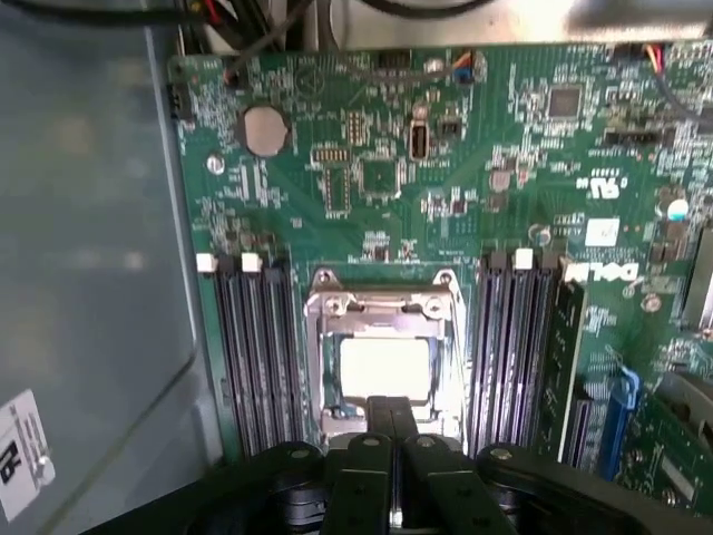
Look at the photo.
### Tell me: the cpu at x=384, y=369 or pixel x=566, y=181, which is nearer the camera? Tell me briefly.
Looks like pixel x=566, y=181.

### Can you tell if pixel x=154, y=415 is closer to the camera than pixel x=531, y=426? (yes/no)
yes

### Say the depth of pixel x=254, y=314. Tell me briefly.
It's 21.7 cm away.

### what depth is pixel x=296, y=77 at
Tell me briefly.
Looks like 18.1 cm.

### Tell me the distance from the camera to pixel x=652, y=233. Tell me briefly.
Pixel x=652, y=233 sits about 18.8 cm away.

